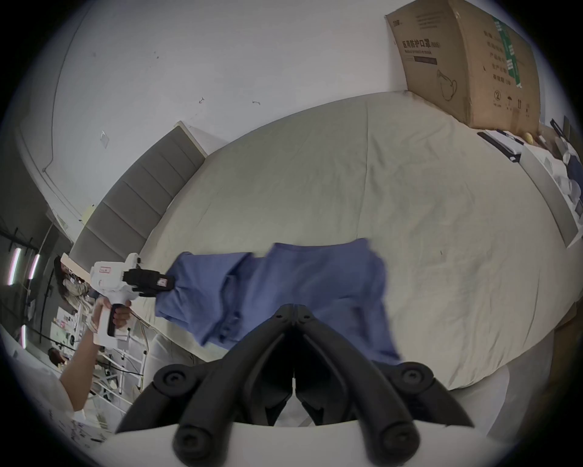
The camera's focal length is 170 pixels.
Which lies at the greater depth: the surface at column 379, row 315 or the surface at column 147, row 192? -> The surface at column 147, row 192
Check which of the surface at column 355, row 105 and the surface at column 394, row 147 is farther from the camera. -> The surface at column 355, row 105
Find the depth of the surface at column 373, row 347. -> 15 centimeters
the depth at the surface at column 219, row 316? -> 24 centimeters
